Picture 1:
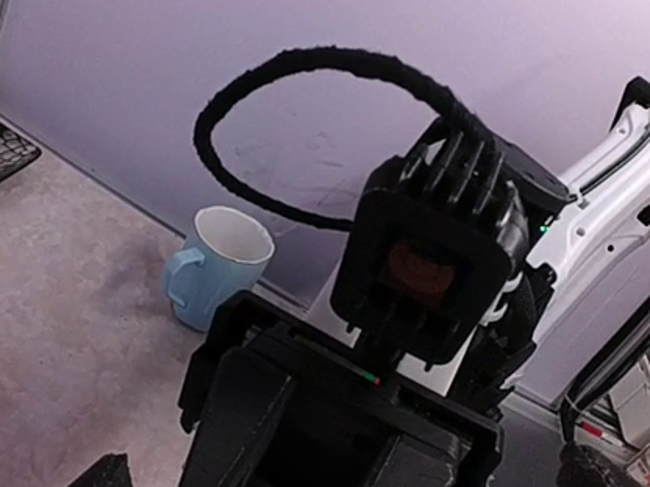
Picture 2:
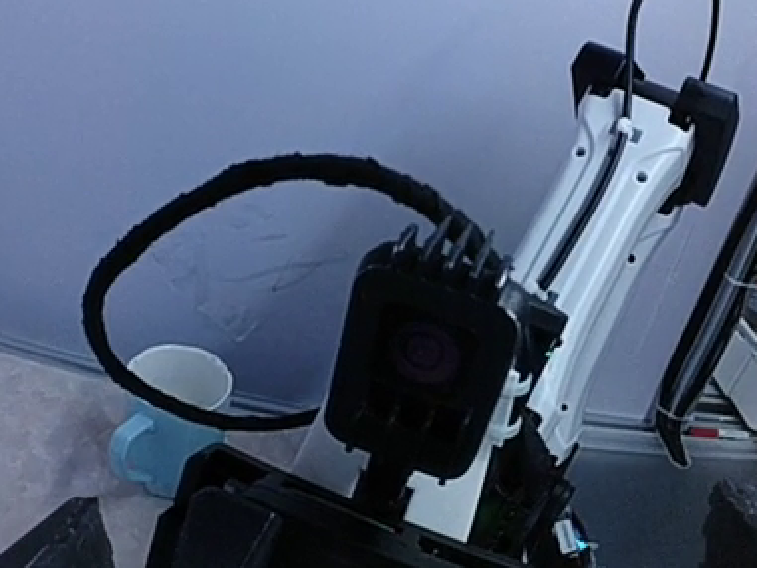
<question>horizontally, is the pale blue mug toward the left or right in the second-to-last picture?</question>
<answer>left</answer>
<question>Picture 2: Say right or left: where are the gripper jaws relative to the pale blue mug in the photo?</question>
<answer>right</answer>
